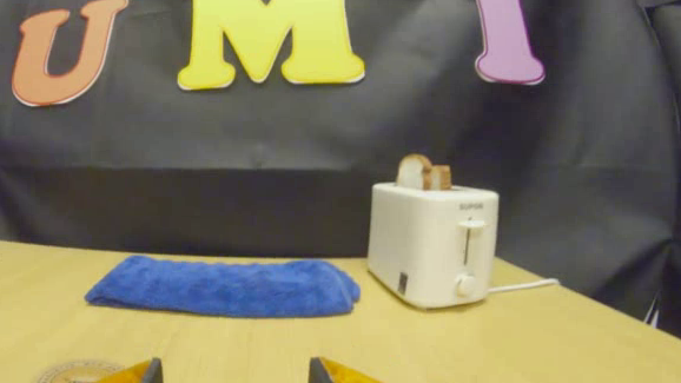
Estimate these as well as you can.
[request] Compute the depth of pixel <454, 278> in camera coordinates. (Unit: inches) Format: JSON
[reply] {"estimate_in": 19}
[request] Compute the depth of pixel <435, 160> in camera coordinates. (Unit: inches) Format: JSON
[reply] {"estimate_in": 29}
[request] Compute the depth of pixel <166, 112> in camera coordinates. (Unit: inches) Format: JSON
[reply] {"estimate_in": 28}
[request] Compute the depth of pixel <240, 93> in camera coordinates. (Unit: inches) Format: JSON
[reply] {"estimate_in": 28}
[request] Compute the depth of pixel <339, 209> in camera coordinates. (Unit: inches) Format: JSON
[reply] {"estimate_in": 29}
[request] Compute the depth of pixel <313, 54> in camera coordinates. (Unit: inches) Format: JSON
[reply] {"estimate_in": 28}
